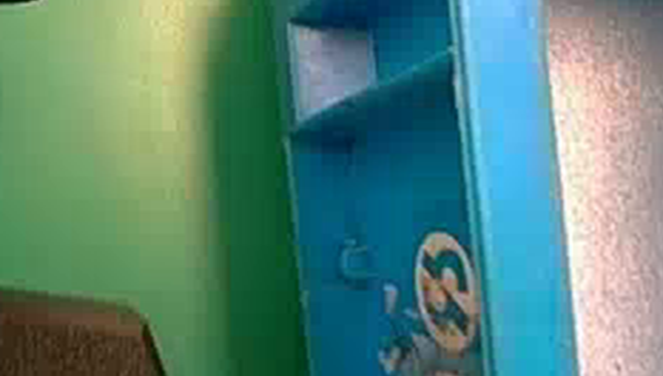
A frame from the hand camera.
From the look of it, the spot at x=524, y=374 is 11.3 centimetres from the camera.
From the look of it, the spot at x=192, y=21 is 19.9 centimetres from the camera.
From the look of it, the spot at x=533, y=200 is 11.7 centimetres from the camera.
